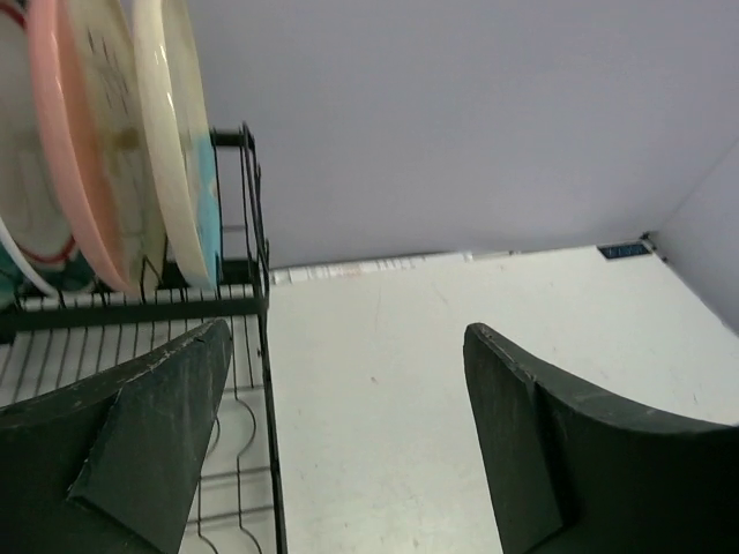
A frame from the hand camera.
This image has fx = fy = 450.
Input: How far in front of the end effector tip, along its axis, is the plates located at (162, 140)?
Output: The plates located at (162, 140): 11.4 cm.
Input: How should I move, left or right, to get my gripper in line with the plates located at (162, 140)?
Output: My answer: left.
